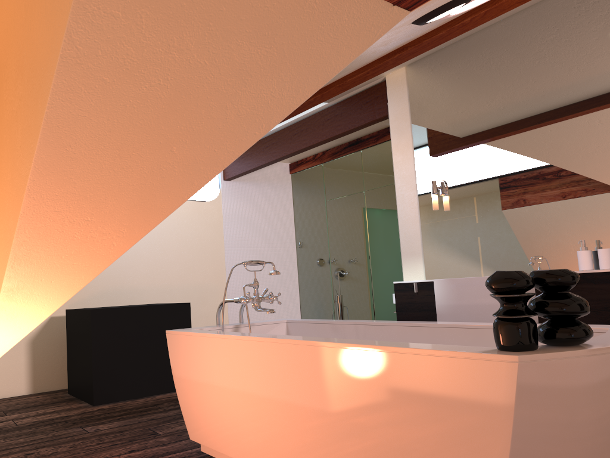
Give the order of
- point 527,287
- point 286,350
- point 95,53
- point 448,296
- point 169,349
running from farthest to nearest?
point 448,296
point 169,349
point 286,350
point 527,287
point 95,53

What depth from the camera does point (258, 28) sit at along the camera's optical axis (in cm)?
128

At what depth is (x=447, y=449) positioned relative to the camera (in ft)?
4.73

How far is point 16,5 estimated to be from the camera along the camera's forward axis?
1.56 m

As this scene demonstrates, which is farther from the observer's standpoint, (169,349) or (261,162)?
(261,162)

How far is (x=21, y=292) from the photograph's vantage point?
183 cm

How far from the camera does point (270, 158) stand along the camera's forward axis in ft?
18.5

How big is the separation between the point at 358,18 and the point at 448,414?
108 centimetres

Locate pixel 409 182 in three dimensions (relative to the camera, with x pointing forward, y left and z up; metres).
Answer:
(4.08, -0.81, 0.52)

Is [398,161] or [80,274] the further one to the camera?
[398,161]

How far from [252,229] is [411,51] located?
409cm

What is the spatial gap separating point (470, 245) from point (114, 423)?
2.73 meters

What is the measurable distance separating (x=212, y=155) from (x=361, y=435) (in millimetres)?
1004

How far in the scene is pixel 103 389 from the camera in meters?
4.27

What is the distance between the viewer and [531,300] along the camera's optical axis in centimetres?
141

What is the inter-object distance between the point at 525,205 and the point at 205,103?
2.51 metres

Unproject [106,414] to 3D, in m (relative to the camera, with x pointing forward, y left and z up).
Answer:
(3.89, 1.46, -1.21)

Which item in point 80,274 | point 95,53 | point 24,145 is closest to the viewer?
point 95,53

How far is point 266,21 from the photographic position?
1276 mm

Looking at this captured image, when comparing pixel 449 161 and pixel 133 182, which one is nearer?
pixel 133 182

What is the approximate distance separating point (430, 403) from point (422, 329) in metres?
0.92

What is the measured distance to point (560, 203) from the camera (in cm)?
313

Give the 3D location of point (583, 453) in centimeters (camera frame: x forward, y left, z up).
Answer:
(134, -71, -52)
